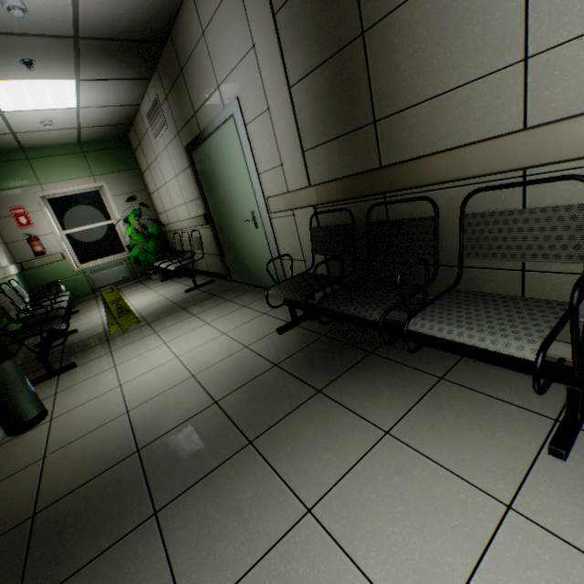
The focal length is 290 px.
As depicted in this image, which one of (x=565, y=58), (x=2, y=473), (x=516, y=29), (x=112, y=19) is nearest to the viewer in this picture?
(x=565, y=58)

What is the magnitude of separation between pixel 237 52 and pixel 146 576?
3.68 meters

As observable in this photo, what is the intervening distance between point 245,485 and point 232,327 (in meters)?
1.92

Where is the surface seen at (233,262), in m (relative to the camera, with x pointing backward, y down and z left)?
(-4.66, -0.47, 0.94)

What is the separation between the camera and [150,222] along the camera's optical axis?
24.3ft

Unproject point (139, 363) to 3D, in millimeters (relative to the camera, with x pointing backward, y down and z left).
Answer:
(-2842, 697, 1488)

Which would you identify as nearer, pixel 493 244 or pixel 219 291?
pixel 493 244

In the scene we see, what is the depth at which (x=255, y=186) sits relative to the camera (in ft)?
10.8

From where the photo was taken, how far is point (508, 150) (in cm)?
140

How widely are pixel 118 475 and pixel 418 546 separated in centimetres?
149

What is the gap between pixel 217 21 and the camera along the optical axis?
9.12 feet

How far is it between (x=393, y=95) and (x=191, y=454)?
2381 millimetres

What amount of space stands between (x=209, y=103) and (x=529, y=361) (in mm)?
3908

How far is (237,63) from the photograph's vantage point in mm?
2783

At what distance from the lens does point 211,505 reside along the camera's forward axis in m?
1.28

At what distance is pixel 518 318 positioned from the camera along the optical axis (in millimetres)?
1212

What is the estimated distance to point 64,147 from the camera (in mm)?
6285

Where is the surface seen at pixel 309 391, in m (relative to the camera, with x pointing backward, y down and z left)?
(-1.83, 0.63, -0.11)

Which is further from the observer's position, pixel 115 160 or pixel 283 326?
pixel 115 160

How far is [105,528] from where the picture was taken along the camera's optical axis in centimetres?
130

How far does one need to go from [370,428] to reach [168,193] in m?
6.13

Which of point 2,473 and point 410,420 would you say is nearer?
point 410,420

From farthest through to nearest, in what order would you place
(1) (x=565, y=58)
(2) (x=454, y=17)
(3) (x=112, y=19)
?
(3) (x=112, y=19)
(2) (x=454, y=17)
(1) (x=565, y=58)
